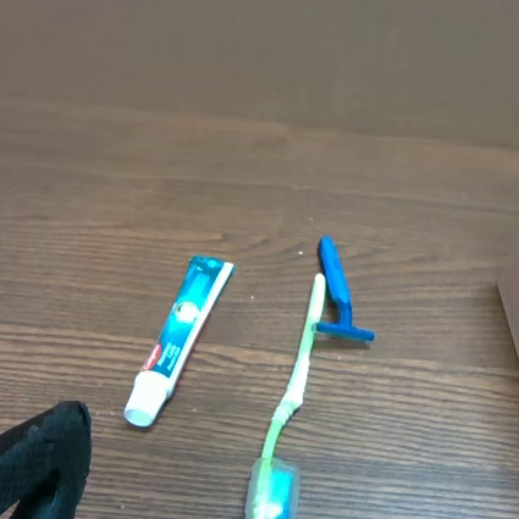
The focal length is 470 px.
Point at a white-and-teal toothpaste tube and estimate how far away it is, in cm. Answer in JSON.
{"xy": [209, 274], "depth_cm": 34.1}
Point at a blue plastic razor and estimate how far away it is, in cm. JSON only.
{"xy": [340, 329], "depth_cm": 31.4}
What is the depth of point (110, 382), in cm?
27.7
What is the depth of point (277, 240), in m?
0.404
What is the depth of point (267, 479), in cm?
23.0
